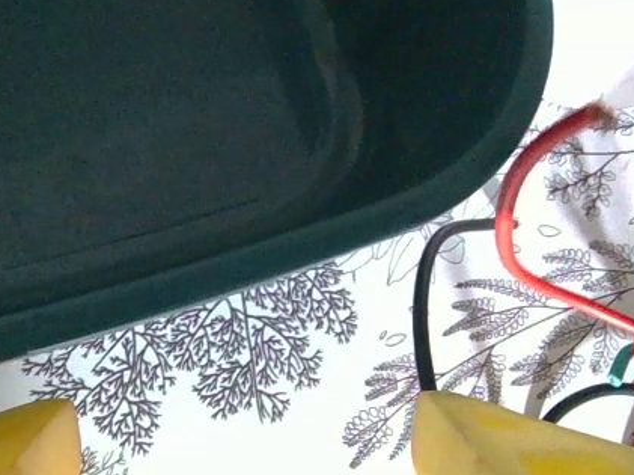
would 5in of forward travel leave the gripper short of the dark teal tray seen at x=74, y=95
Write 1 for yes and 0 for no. 0
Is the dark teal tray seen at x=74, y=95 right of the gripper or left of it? left
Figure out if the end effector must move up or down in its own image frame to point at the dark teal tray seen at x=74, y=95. up
